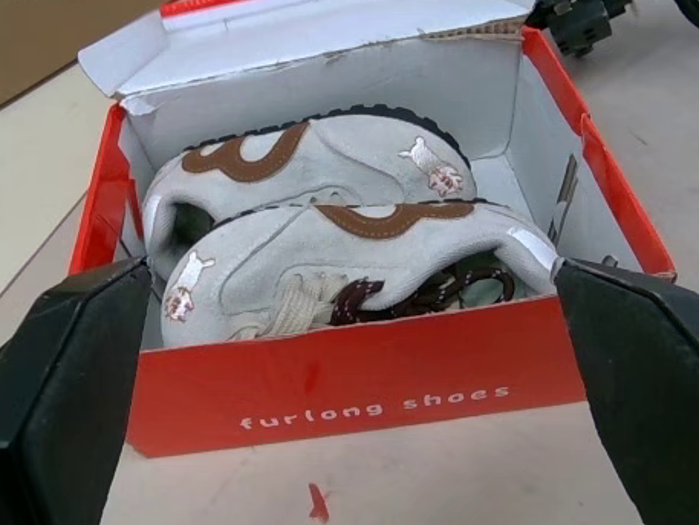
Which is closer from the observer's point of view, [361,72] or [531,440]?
[531,440]

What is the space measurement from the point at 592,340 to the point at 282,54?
0.748 feet

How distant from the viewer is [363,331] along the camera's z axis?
19.5 cm

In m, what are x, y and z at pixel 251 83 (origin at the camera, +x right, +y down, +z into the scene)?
(-0.047, -0.086, 0.284)

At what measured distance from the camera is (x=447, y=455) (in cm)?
23.5

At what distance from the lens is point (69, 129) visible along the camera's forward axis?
0.41 metres

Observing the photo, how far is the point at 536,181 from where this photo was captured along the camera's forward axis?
0.28 m

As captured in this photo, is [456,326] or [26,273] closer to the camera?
[456,326]

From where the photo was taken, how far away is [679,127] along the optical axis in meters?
0.33

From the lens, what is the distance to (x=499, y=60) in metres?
0.28

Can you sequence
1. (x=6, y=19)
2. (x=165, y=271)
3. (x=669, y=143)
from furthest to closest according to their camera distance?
(x=6, y=19) > (x=669, y=143) > (x=165, y=271)

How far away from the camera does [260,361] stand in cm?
20.4

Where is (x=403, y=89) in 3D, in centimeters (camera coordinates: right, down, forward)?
(2.6, -8.4, 29.3)

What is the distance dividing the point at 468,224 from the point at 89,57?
0.20 m

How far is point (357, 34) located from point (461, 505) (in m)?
0.21

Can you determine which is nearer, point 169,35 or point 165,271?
point 165,271

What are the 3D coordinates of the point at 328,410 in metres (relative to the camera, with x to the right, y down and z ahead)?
(-0.009, 0.057, 0.231)

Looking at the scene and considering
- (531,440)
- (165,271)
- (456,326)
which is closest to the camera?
(456,326)

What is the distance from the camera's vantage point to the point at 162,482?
0.789 feet

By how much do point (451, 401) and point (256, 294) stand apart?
85 millimetres

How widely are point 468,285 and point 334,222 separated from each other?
0.06 metres

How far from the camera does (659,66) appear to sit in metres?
0.36
